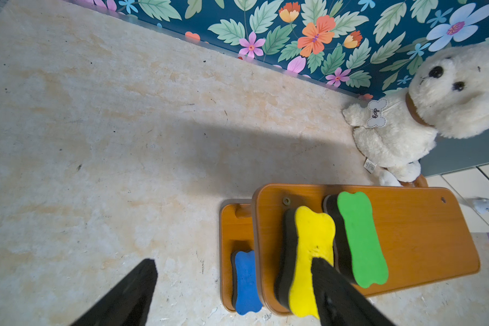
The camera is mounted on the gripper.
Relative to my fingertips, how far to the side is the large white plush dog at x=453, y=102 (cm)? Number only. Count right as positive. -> +33.6
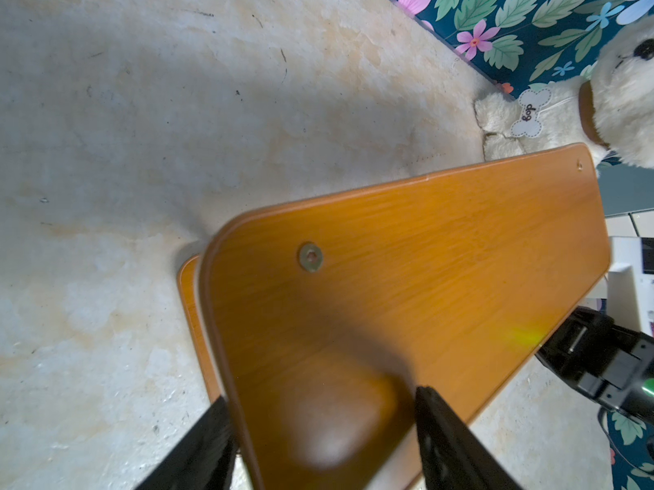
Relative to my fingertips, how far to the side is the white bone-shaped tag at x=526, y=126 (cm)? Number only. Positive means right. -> +25.7
